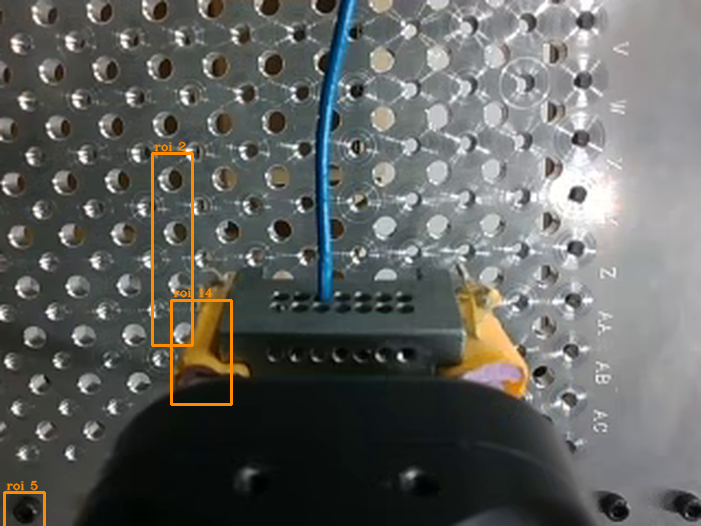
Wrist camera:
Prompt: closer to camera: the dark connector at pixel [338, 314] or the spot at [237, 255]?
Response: dark connector at pixel [338, 314]

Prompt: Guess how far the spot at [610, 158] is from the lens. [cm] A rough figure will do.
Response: 24

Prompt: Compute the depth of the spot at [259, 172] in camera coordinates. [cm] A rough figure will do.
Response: 25

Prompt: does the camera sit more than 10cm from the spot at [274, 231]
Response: yes

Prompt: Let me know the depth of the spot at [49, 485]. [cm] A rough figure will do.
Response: 27

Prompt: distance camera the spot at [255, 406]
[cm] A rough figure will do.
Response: 8

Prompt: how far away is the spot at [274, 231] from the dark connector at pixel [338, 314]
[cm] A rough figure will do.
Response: 14

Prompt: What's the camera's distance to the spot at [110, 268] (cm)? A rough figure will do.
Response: 25

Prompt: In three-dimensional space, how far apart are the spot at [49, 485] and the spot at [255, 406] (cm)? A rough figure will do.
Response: 23

